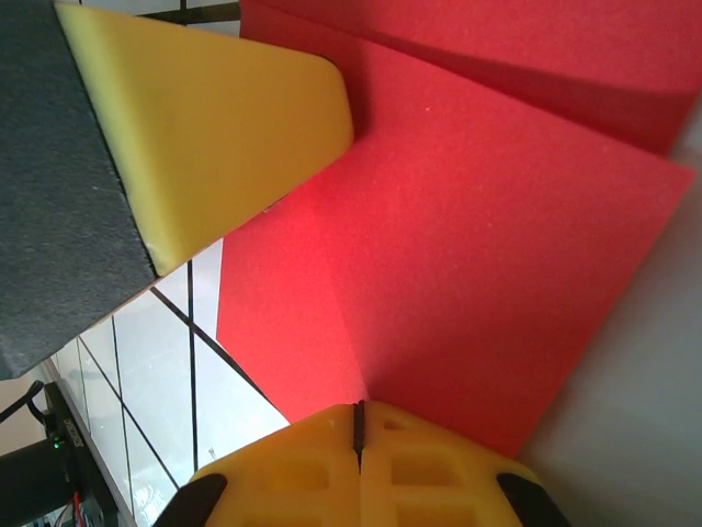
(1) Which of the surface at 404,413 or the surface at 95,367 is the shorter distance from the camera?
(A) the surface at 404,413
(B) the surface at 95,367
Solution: A
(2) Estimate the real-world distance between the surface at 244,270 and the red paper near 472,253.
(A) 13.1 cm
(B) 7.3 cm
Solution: B
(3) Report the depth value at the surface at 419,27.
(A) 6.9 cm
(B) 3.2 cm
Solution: A
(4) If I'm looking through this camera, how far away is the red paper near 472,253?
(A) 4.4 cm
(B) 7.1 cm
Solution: B
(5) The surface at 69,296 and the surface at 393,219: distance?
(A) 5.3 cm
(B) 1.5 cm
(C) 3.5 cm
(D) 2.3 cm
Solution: A
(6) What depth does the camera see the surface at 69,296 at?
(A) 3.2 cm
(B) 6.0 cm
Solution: B
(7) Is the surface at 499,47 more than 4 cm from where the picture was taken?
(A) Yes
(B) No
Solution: A
